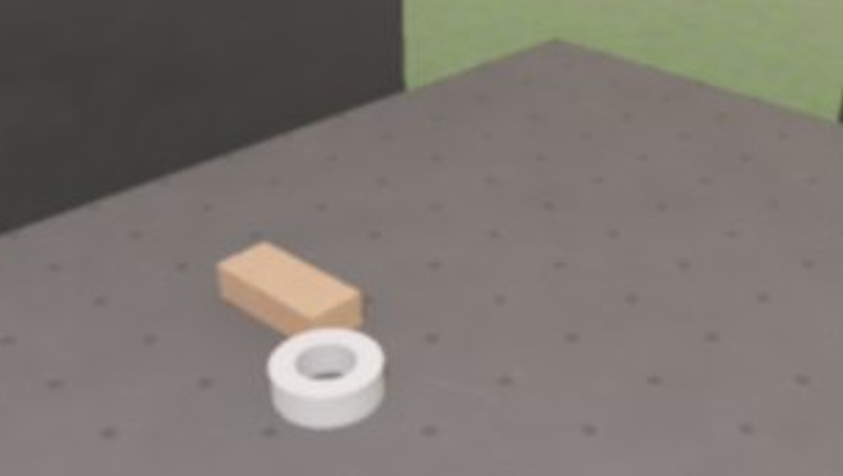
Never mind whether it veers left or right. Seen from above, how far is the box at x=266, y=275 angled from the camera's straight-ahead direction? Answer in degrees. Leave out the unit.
45

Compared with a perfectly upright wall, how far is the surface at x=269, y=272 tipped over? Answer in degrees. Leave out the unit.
89

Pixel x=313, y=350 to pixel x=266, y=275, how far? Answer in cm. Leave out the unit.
7.0

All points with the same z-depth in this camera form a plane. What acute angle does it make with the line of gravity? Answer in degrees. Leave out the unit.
30

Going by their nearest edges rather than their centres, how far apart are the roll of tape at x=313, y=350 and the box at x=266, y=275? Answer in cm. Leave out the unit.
0.7

